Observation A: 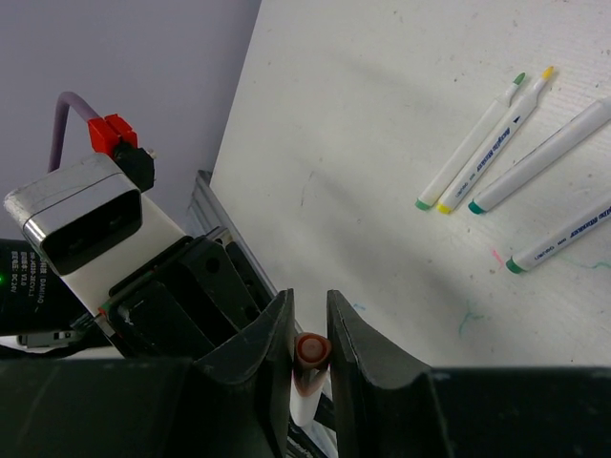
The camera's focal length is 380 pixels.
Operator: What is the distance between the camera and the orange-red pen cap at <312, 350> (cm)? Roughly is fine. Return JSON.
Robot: {"value_cm": 11}
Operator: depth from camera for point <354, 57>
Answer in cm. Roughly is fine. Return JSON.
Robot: {"value_cm": 37}
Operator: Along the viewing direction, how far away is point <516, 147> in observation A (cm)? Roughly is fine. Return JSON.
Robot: {"value_cm": 24}
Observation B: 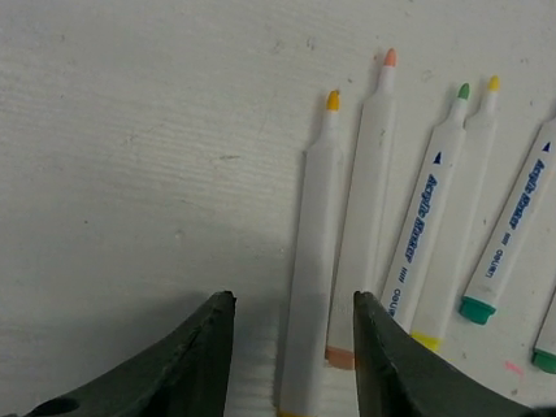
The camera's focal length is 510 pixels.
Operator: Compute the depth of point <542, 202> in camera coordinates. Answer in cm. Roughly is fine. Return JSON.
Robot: {"value_cm": 21}
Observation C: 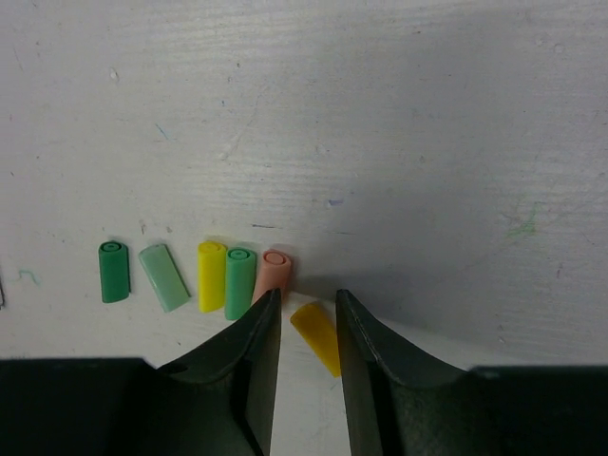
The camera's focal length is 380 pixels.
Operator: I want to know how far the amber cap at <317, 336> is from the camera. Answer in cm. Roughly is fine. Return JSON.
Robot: {"value_cm": 15}
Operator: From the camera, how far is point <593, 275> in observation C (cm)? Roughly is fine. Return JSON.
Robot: {"value_cm": 12}
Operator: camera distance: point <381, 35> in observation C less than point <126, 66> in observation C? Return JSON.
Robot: {"value": true}
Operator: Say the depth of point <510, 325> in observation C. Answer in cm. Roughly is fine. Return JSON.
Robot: {"value_cm": 13}
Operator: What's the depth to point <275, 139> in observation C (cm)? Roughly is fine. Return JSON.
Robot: {"value_cm": 13}
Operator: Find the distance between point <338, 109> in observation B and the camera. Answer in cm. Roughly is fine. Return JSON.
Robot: {"value_cm": 18}
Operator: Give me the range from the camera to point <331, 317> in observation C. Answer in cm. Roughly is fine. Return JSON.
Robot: {"value_cm": 16}
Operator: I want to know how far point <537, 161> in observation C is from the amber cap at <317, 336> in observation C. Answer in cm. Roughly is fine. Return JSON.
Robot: {"value_cm": 10}
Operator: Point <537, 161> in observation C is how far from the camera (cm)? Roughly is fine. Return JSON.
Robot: {"value_cm": 11}
